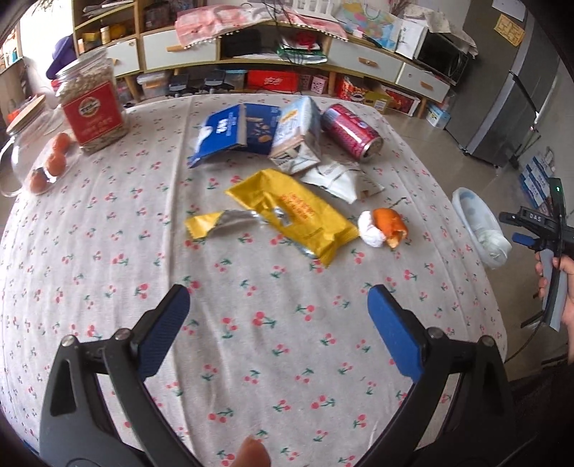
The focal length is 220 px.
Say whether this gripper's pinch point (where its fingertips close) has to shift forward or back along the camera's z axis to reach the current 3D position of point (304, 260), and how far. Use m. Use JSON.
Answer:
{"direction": "forward", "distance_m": 0.066}

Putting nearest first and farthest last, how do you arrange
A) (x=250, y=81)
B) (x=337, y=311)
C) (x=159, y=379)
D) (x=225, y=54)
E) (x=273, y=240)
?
(x=159, y=379)
(x=337, y=311)
(x=273, y=240)
(x=225, y=54)
(x=250, y=81)

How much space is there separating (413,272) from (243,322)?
18.0 cm

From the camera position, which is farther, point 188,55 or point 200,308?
point 188,55

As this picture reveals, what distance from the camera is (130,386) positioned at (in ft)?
0.13

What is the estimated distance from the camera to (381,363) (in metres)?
0.15

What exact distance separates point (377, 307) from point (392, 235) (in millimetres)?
104

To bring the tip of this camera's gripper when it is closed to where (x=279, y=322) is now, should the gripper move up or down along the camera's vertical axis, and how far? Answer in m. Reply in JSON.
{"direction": "down", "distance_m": 0.042}

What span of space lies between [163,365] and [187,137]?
0.27 meters

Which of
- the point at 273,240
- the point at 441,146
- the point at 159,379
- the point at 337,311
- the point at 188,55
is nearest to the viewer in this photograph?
the point at 159,379

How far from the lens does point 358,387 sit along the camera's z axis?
0.14m

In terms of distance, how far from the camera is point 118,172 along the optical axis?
21.9 centimetres

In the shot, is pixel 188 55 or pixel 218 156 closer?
pixel 218 156

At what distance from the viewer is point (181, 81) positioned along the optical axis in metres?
0.81

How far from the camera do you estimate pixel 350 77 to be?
1.00 m

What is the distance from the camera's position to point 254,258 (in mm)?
192

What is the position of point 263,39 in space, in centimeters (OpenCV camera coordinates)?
(-7.4, -99.0, 86.1)

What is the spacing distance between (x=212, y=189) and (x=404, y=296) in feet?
0.75

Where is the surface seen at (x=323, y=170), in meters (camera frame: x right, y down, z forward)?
(0.050, -0.061, 0.232)

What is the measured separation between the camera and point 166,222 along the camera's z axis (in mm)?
192

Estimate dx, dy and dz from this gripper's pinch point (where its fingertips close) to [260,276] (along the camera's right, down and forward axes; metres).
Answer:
(-0.014, 0.008, 0.053)

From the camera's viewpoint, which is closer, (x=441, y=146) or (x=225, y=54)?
(x=225, y=54)

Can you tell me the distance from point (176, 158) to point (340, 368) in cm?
27.7

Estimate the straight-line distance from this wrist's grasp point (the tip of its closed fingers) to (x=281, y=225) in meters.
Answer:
0.07

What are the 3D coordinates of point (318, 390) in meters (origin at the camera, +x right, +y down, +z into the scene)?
(0.032, 0.128, 0.135)

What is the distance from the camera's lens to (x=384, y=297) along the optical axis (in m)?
0.09

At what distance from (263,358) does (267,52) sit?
122.4 centimetres
